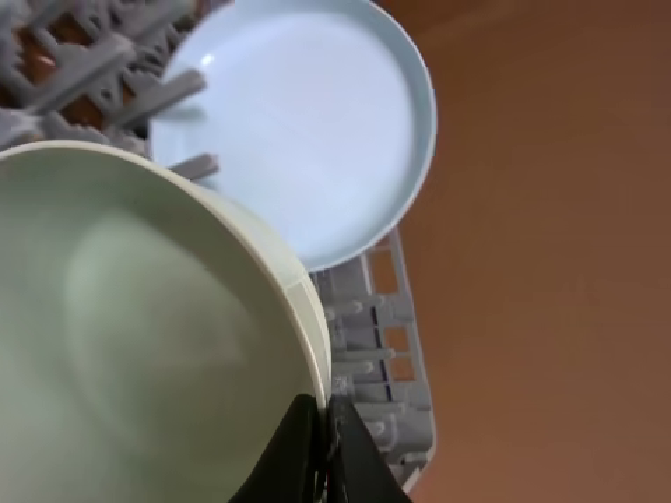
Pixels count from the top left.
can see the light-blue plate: Yes
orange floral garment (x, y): Not in frame
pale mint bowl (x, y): [116, 336]
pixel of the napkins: No napkins in view
